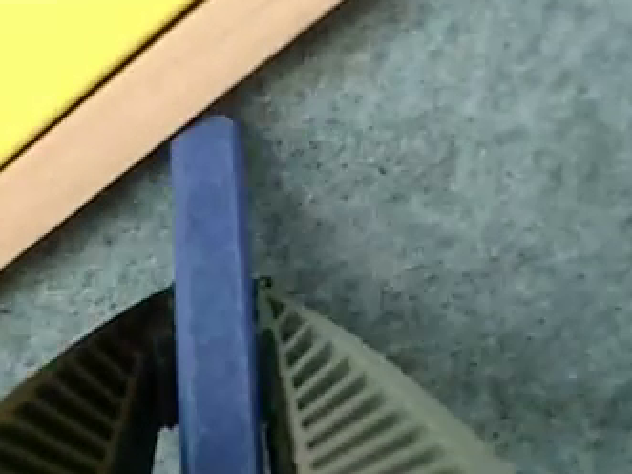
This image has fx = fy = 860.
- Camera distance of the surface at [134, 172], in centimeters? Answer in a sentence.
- From the viewpoint of this photo, the surface at [134, 172] is 12 cm away.
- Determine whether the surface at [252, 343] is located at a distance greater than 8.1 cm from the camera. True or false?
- True.
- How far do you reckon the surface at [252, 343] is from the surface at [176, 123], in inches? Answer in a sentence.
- The surface at [252, 343] and the surface at [176, 123] sit about 1 in from each other.
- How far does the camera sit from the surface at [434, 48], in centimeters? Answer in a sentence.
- Measured from the camera, the surface at [434, 48] is 11 cm away.
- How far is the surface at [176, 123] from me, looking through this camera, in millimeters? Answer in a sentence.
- The camera sees the surface at [176, 123] at a depth of 103 mm.
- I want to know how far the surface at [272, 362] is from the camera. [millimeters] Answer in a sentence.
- Relative to the camera, the surface at [272, 362] sits at a depth of 110 mm.
